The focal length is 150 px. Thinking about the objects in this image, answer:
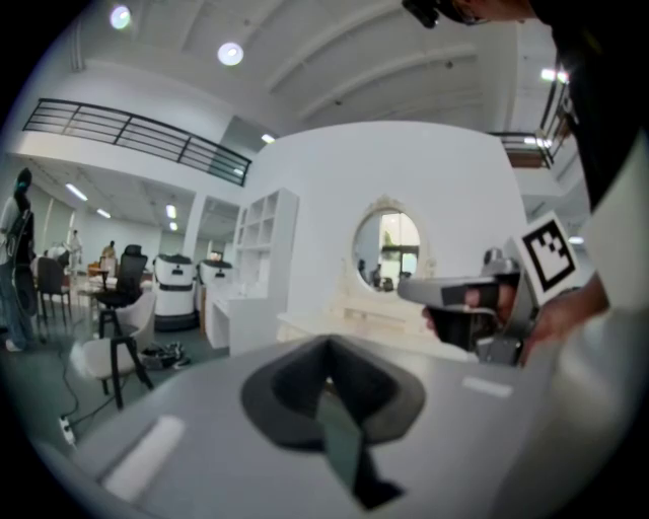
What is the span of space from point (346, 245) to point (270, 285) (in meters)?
0.805

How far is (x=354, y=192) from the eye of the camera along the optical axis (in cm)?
116.9

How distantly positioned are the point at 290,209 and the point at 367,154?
92.3 centimetres

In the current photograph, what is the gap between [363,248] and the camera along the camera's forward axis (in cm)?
106.3

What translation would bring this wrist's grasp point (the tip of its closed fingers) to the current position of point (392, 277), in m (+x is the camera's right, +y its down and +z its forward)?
(0.415, 0.058, 0.803)

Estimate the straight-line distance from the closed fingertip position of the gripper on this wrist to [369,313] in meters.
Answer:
0.833

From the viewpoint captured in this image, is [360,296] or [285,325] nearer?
[285,325]

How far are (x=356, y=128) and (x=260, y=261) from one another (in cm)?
192.7

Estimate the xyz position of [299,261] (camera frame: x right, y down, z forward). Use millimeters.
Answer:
(-256, 14, 1486)

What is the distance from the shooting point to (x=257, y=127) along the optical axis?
3129mm

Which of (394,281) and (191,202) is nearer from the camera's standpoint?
(394,281)

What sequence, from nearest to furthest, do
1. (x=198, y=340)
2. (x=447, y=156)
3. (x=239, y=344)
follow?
(x=447, y=156) → (x=239, y=344) → (x=198, y=340)

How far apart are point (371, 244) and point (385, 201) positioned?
31.0 centimetres

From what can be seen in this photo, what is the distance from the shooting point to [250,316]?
48.18 inches

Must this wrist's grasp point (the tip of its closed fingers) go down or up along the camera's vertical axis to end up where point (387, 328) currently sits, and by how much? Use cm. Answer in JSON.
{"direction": "down", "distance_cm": 32.9}

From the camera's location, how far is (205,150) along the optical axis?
2.299 metres

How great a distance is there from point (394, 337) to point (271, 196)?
5.649 feet

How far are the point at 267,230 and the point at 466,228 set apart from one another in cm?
172.6

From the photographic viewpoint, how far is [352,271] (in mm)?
1041

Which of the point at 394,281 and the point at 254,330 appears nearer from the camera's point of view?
the point at 394,281

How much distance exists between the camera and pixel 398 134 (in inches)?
38.12

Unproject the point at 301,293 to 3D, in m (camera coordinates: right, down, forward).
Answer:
(-0.225, 0.319, 1.404)

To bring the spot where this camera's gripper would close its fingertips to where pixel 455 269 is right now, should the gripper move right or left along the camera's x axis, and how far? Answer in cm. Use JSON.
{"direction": "right", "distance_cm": 68.3}

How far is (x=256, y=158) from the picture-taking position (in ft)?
9.684

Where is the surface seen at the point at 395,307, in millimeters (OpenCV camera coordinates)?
(416, 286, 837)

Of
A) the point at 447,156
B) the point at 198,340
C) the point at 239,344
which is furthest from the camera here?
the point at 198,340

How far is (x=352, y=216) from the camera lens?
1150 mm
